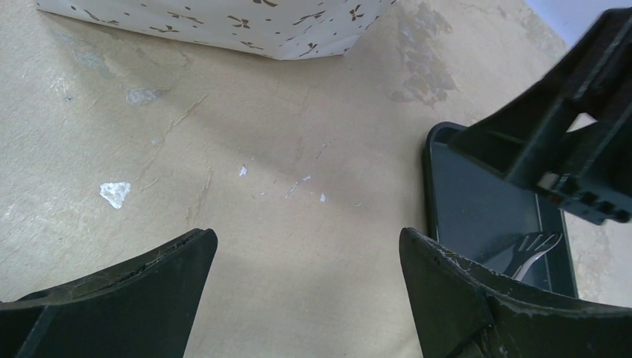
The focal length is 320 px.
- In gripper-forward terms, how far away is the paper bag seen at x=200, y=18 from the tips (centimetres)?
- Roughly 9.5 cm
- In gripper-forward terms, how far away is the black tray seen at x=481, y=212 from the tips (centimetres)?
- Roughly 14.2 cm
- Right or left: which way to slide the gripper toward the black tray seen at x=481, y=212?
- Right
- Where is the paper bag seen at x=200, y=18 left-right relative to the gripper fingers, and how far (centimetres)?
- Left by 5.6 cm
